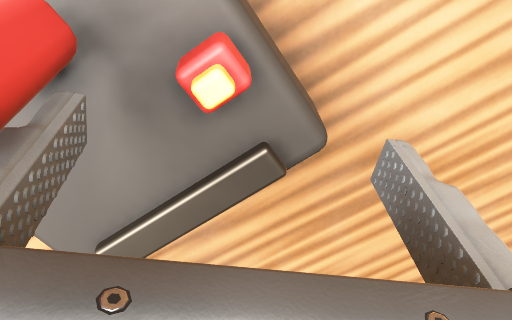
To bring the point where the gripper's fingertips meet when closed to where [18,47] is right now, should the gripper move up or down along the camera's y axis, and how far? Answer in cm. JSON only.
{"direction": "up", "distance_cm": 2.1}

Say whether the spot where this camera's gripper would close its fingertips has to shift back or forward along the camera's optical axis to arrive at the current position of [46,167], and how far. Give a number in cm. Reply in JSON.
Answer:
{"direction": "back", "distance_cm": 4.3}

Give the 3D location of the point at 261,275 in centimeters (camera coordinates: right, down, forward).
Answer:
(0.1, 1.9, 6.6)

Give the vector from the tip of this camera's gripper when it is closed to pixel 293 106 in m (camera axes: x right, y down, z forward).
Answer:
(0.023, -0.017, 0.029)

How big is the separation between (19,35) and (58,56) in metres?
0.01

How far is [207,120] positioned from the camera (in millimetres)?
182

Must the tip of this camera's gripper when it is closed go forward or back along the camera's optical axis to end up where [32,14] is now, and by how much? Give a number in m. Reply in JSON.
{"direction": "back", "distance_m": 0.037}

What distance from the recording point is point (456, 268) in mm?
107

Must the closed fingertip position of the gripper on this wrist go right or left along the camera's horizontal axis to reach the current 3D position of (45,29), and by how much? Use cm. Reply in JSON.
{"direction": "left", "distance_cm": 5.6}

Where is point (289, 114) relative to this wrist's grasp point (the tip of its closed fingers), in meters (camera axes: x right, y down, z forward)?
(0.021, -0.013, 0.030)

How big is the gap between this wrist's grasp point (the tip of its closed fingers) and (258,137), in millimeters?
36

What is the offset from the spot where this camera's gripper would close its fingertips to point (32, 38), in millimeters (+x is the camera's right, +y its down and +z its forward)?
(-55, -26, -43)

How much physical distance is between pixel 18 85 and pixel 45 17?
3.6 centimetres

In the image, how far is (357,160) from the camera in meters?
0.26

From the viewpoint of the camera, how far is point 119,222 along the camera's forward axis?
209 millimetres

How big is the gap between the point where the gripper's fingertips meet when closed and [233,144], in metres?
0.04

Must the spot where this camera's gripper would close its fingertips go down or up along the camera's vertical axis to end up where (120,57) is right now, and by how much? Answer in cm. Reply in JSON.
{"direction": "up", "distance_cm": 3.4}

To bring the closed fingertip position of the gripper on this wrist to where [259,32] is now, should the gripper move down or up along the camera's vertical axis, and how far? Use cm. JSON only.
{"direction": "up", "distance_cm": 4.6}

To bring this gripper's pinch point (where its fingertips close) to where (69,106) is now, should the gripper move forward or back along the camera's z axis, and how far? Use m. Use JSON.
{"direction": "back", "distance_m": 0.024}
